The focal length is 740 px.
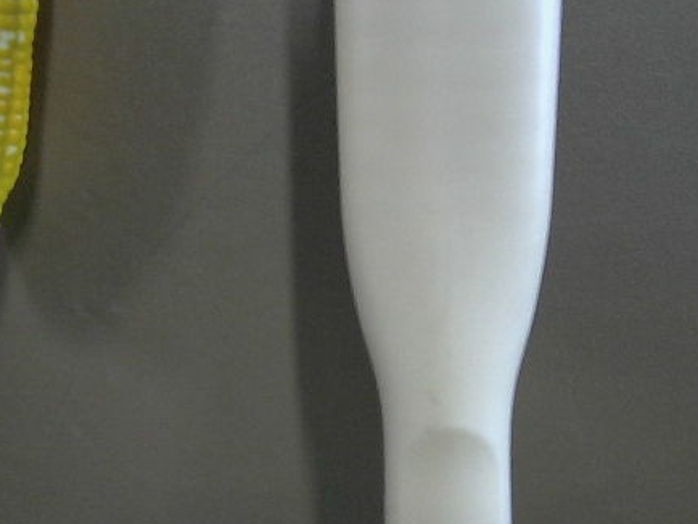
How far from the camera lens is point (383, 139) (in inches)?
5.28

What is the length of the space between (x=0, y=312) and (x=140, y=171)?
0.214 ft

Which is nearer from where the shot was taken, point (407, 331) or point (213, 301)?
point (407, 331)

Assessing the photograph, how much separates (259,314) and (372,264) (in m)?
0.105

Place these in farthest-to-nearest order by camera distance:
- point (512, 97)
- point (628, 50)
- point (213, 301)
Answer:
point (213, 301), point (628, 50), point (512, 97)

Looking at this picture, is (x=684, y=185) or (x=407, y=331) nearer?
(x=407, y=331)

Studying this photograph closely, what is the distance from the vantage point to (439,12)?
0.130m

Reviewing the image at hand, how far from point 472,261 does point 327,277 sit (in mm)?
104

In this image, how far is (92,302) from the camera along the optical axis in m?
0.238

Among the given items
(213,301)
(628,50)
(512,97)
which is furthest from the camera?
(213,301)

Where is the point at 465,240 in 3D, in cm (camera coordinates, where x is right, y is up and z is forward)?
(2.1, 0.4, 13.0)

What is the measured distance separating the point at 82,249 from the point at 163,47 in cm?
6.7

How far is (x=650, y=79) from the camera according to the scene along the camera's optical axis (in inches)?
8.40

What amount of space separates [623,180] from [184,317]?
0.141 metres

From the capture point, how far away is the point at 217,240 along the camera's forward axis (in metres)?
0.231

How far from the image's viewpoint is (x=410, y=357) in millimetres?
132

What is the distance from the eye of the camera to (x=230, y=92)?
0.224 m

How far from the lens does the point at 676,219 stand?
8.62 inches

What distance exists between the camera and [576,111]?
21.6 centimetres

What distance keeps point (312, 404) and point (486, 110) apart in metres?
0.134

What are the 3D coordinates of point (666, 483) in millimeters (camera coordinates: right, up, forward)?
(101, -70, 232)

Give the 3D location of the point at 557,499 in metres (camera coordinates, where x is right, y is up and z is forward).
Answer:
(0.067, -0.076, 0.235)

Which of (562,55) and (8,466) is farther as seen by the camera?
(8,466)
